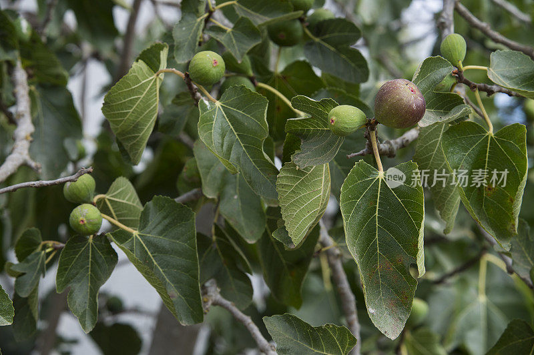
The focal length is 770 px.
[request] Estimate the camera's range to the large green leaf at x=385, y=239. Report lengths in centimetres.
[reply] About 53.8 cm.
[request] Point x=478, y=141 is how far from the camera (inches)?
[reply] About 22.7 in.
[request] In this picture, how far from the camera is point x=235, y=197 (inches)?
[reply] About 25.9 in.
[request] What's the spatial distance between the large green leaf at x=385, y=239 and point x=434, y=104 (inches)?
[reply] About 4.2 in.
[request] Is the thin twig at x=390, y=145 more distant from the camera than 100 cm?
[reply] Nope.
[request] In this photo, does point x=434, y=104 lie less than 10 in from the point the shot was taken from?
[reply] Nope.
